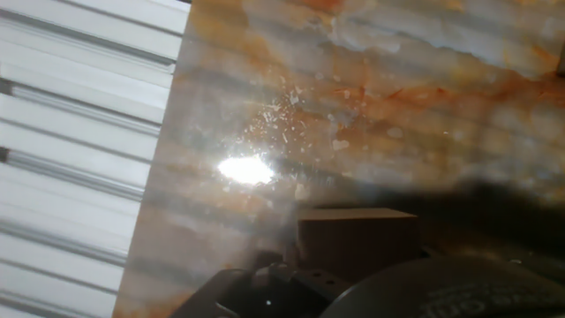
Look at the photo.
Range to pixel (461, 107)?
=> 28.2 cm
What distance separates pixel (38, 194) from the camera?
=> 27.0 cm
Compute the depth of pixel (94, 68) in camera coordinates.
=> 27.4 cm
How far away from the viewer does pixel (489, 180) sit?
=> 28.1 cm
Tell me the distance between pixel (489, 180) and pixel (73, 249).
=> 28.9 cm
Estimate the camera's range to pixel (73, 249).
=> 26.9 cm
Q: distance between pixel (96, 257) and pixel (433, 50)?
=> 27.2 cm
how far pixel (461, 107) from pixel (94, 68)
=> 25.6 cm
